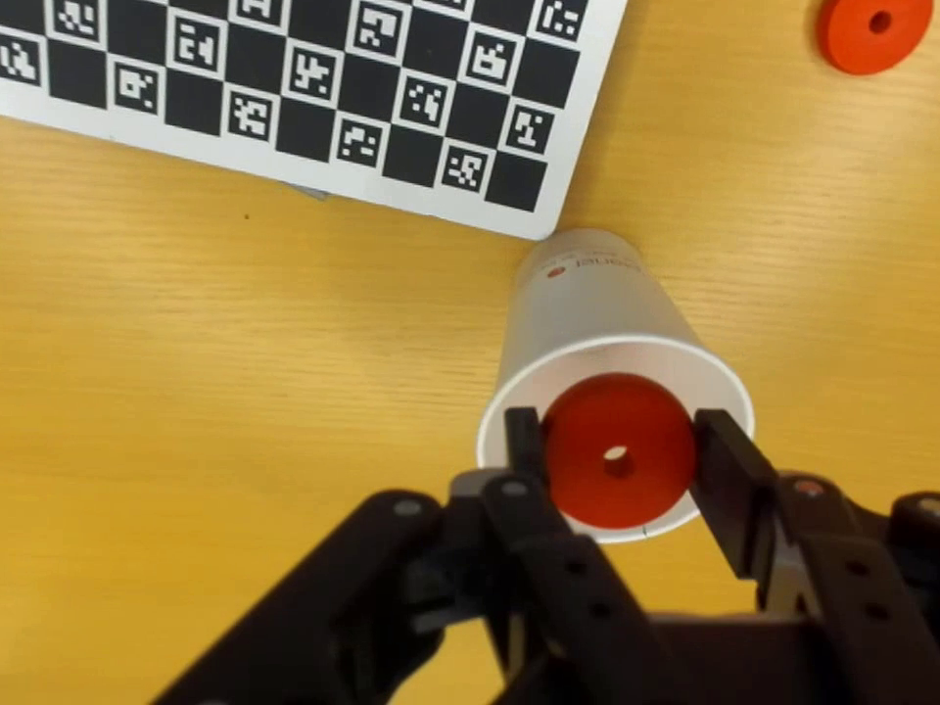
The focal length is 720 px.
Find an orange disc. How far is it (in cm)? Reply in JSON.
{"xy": [870, 30], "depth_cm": 25.6}
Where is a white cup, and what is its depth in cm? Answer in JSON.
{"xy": [596, 324], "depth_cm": 20.4}
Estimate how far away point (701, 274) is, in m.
0.321
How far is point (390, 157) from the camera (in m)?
0.269
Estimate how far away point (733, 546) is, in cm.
14.1
